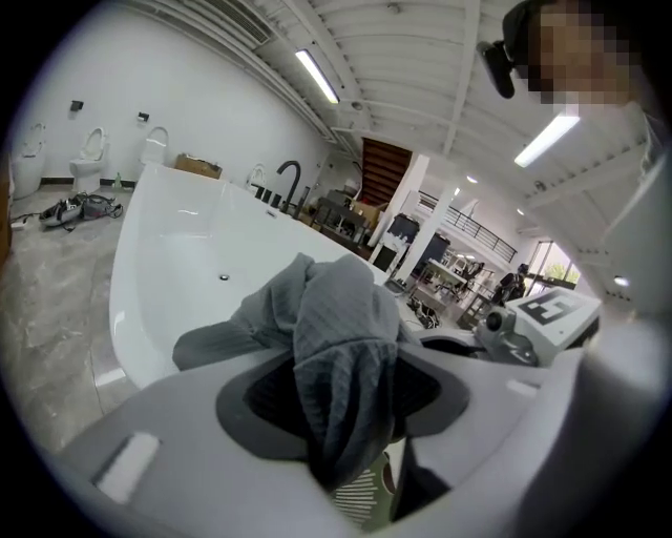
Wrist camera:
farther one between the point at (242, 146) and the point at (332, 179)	The point at (332, 179).
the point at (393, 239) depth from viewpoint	242 cm.
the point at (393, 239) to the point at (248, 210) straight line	210 cm.
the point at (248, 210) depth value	90 cm.
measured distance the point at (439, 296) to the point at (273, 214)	303 cm.
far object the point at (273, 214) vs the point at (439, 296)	The point at (439, 296).
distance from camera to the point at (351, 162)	466 cm.
